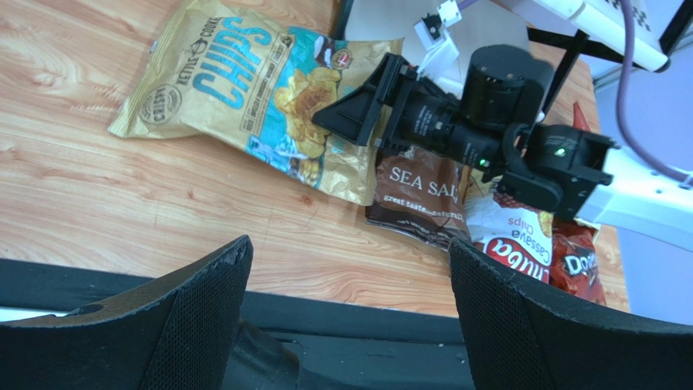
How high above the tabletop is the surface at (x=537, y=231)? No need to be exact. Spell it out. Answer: nine centimetres
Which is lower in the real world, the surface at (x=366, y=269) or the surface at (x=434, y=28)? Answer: the surface at (x=366, y=269)
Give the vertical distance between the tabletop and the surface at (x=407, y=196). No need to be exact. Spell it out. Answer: four centimetres
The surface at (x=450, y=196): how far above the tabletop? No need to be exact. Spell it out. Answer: six centimetres
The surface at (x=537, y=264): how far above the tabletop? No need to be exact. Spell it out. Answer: eight centimetres
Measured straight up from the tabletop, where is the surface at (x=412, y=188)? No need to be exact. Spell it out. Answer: four centimetres
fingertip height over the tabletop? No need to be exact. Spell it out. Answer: twenty-six centimetres
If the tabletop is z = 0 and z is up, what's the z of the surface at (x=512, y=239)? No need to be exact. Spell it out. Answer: eight centimetres
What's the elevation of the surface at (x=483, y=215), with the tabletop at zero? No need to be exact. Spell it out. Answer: four centimetres
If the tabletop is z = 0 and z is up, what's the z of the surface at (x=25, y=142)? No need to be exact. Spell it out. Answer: zero centimetres
